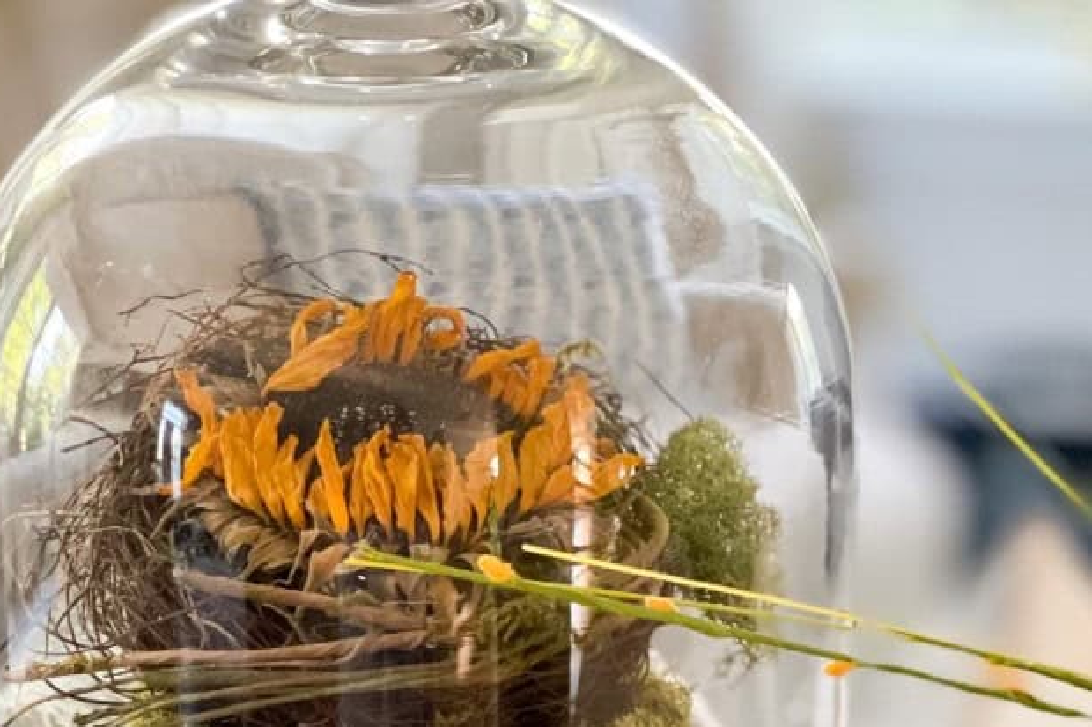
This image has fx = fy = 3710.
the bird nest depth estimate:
741mm.
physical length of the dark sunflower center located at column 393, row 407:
46mm.
